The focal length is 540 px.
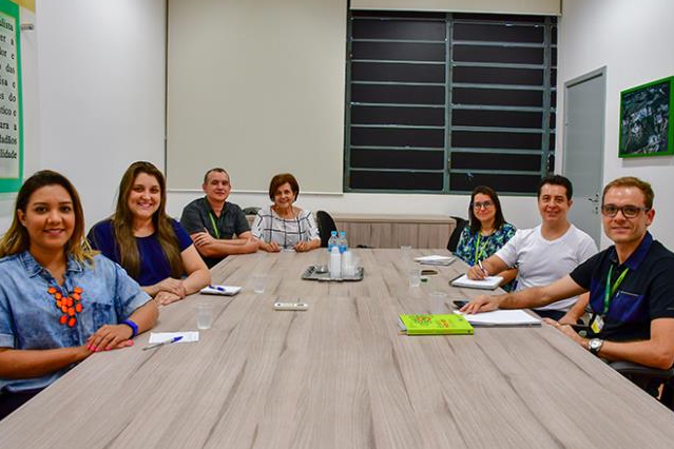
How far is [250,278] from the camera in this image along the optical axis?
9.93 feet

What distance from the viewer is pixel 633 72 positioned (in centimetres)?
456

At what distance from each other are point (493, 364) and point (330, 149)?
4.66 metres

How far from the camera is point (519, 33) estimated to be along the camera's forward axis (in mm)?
6222

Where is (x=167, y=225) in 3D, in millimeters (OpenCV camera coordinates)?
(-920, 3, 2933)

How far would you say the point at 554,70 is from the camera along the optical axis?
6.22 meters

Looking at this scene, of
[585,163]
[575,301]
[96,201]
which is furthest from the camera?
[585,163]

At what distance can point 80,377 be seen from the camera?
59.4 inches

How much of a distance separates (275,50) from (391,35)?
4.38ft

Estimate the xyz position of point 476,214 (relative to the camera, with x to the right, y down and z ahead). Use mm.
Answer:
(1012, -73, 3949)

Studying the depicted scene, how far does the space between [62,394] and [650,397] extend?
4.97 feet

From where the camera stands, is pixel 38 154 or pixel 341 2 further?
pixel 341 2

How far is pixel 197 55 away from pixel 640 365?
5.40m

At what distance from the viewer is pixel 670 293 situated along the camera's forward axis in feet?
6.55

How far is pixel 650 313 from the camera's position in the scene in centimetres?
204

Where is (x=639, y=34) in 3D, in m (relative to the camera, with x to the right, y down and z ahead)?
(2.48, -1.56, 4.47)

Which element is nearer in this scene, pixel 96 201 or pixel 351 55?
pixel 96 201

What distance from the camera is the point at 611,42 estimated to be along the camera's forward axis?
196 inches

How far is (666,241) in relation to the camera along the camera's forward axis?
13.2 feet

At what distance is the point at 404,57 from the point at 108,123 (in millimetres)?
3334

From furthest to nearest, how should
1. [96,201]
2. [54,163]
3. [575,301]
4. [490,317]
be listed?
[96,201] → [54,163] → [575,301] → [490,317]

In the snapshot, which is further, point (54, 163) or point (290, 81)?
point (290, 81)

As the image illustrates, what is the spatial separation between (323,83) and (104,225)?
375 cm
